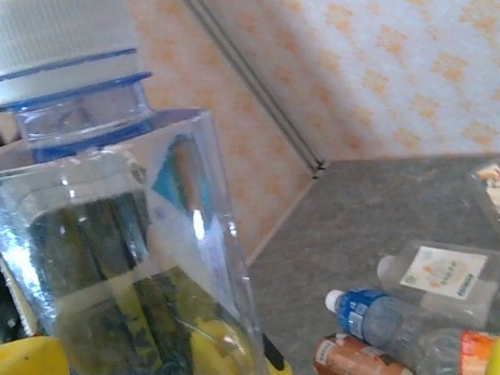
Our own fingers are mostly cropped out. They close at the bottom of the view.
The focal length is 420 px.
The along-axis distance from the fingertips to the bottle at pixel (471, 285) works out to 11.6 in.
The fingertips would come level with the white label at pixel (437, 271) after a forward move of 13.2 in.
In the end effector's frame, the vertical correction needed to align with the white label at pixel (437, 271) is 8.6 in down.
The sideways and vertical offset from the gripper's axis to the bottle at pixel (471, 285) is 8.2 in right and 8.2 in down.
